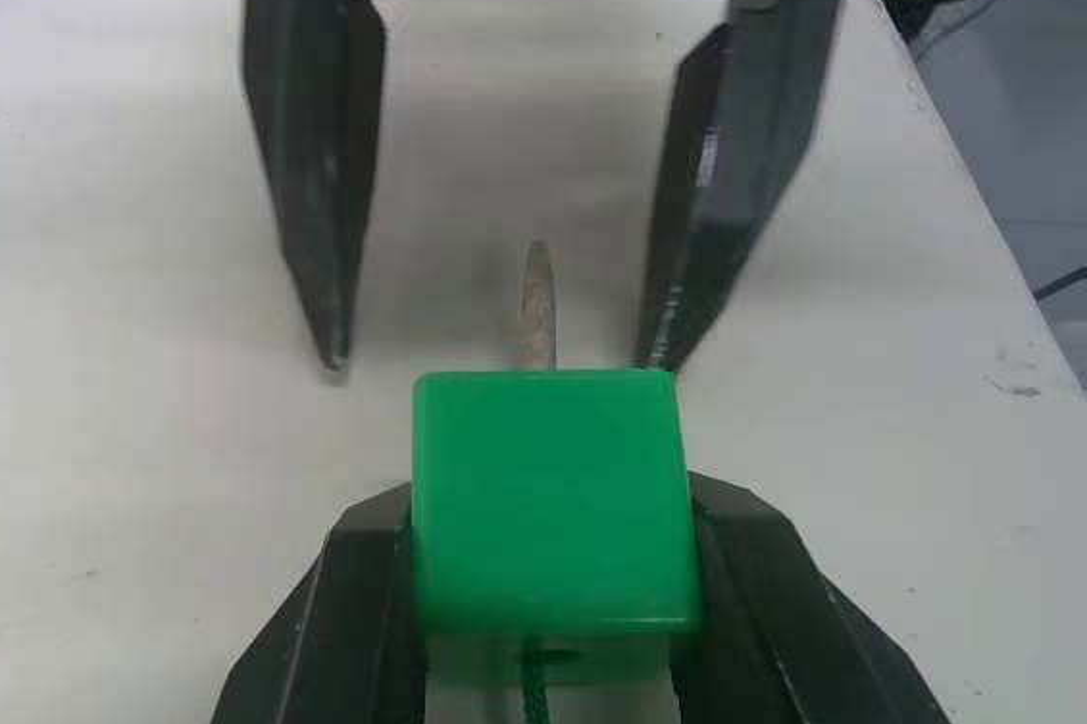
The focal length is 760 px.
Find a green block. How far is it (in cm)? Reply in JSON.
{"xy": [551, 486], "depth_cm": 7.6}
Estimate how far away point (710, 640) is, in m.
0.072
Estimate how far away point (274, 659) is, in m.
0.066
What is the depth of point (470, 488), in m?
0.076
